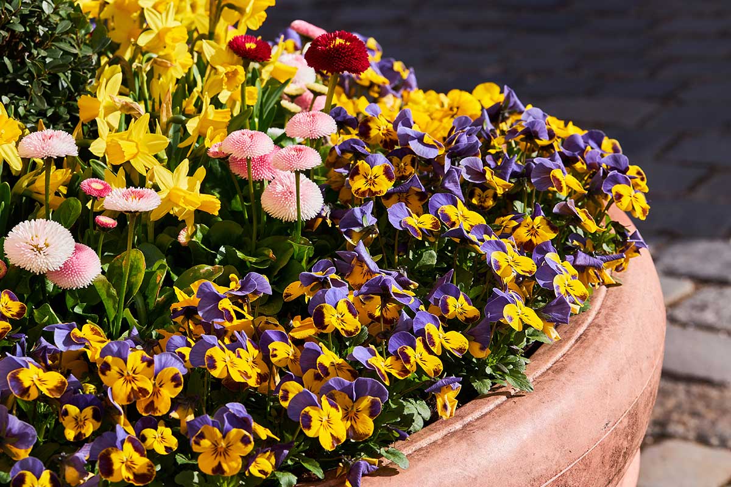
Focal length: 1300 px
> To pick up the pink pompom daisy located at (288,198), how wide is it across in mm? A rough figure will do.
It's about 42 mm across.
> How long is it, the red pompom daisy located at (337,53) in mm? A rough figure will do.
Probably 42 mm.
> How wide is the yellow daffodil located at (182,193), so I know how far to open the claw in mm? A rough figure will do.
Approximately 53 mm.
